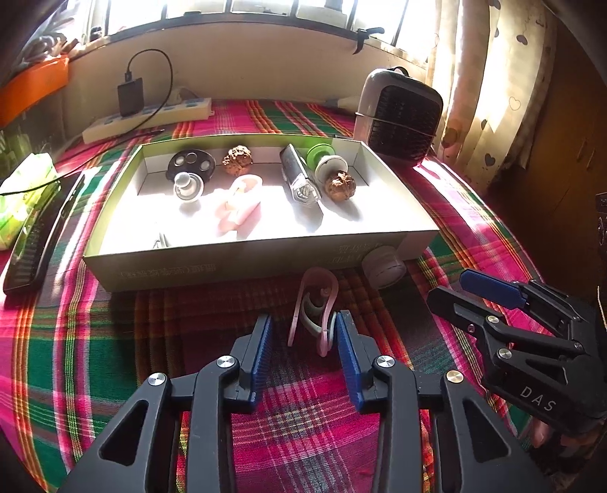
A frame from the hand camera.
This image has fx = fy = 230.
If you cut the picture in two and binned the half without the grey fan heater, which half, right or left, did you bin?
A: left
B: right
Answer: A
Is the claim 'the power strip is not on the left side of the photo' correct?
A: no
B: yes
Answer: A
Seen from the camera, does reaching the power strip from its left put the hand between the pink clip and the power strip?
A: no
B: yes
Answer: A
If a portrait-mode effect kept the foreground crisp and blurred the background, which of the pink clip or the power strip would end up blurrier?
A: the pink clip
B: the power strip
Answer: B
